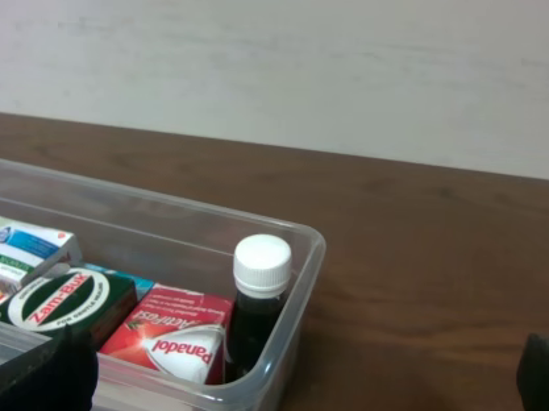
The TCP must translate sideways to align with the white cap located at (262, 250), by one inch to the left.
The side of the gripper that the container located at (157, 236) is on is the left.
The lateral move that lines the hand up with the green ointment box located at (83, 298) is five inches to the left.
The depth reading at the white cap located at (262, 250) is eight inches.
